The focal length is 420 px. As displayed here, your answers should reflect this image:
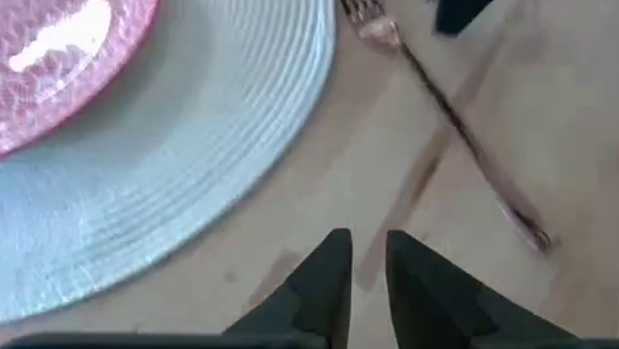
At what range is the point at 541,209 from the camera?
0.619 ft

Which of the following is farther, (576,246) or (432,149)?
(432,149)

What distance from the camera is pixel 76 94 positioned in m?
0.237

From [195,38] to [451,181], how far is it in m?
0.177

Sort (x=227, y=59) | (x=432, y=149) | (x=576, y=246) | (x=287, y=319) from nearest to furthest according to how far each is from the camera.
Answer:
(x=287, y=319) → (x=576, y=246) → (x=432, y=149) → (x=227, y=59)

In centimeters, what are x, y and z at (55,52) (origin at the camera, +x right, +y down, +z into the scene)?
(-15.6, -7.5, 26.5)

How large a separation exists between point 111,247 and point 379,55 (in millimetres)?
175

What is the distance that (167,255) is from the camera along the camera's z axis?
202 mm

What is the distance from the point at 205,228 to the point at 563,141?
7.12 inches

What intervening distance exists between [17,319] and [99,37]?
0.167 m

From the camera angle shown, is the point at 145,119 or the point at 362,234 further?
the point at 145,119

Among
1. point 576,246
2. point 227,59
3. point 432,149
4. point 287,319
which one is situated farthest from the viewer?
point 227,59

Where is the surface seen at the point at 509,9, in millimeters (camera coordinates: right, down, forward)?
(121, -100, 249)

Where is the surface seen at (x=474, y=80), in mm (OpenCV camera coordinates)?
(91, -52, 228)

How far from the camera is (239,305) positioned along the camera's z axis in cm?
18.7

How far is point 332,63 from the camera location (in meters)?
0.245

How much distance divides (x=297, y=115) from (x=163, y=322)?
0.393 ft

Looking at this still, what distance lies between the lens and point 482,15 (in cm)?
25.0

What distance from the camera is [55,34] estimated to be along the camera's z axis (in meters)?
0.274

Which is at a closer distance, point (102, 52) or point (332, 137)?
point (332, 137)

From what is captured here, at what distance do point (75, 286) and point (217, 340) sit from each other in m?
0.197

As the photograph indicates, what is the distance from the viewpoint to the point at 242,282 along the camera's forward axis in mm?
191

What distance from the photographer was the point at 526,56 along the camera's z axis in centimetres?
23.1
